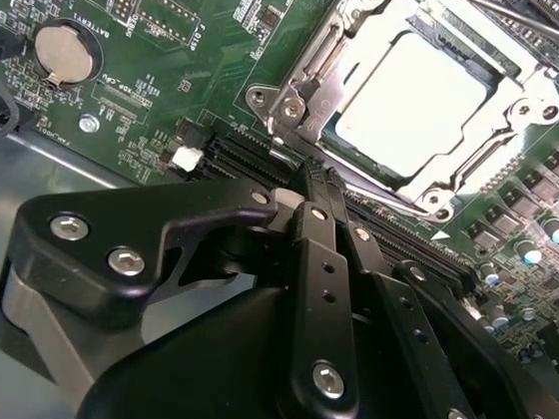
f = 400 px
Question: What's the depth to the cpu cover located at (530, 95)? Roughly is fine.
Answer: 14 centimeters

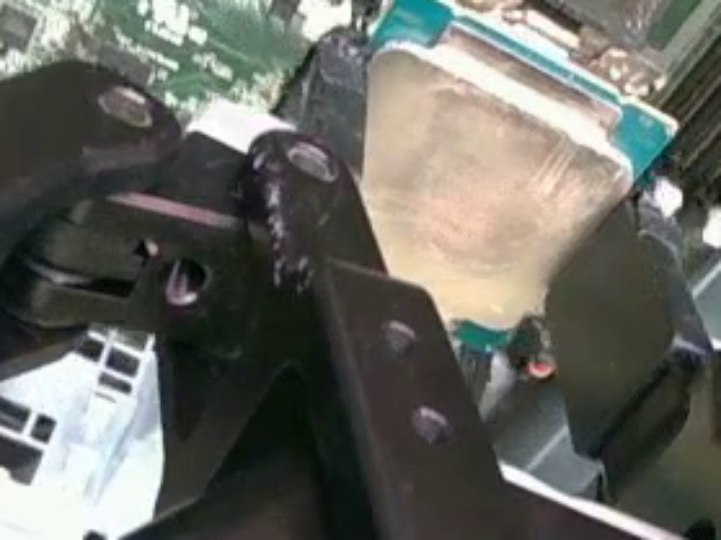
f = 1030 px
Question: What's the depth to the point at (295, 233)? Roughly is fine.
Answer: 10 centimeters

